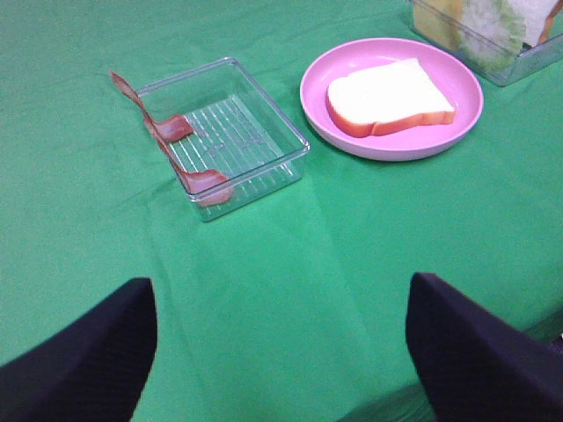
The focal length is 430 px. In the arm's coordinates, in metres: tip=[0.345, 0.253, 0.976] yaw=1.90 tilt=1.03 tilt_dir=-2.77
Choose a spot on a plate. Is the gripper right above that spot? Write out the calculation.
Plate: at (417, 142)
Spot straight below the gripper: below the picture
Error right in the picture ≈ 0.145 m
Error up in the picture ≈ 0.299 m
Picture right, in the arm's axes = (cos(yaw), sin(yaw)) = (cos(1.90), sin(1.90)) = (-0.323, 0.946)
Picture up, in the arm's axes = (-sin(yaw), cos(yaw)) = (-0.946, -0.323)
Move = error right × picture right + error up × picture up = 0.145 × (-0.323, 0.946) + 0.299 × (-0.946, -0.323) = (-0.330, 0.041) m
Target = tip + move = (0.345, 0.253) + (-0.330, 0.041) = (0.015, 0.294) m
Length of the move = √((-0.330)² + 0.041²) = 0.333 m
Lined up (within 0.02 m)? 0.333 ≥ 0.02, so no
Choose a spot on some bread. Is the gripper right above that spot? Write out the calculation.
Bread: at (388, 98)
Spot straight below the gripper: below the picture
Error right in the picture ≈ 0.116 m
Error up in the picture ≈ 0.352 m
Picture right, in the arm's axes = (cos(yaw), sin(yaw)) = (cos(1.90), sin(1.90)) = (-0.323, 0.946)
Picture up, in the arm's axes = (-sin(yaw), cos(yaw)) = (-0.946, -0.323)
Move = error right × picture right + error up × picture up = 0.116 × (-0.323, 0.946) + 0.352 × (-0.946, -0.323) = (-0.370, -0.004) m
Target = tip + move = (0.345, 0.253) + (-0.370, -0.004) = (-0.025, 0.249) m
Length of the move = √((-0.370)² + (-0.004)²) = 0.370 m
Lined up (within 0.02 m)? 0.370 ≥ 0.02, so no
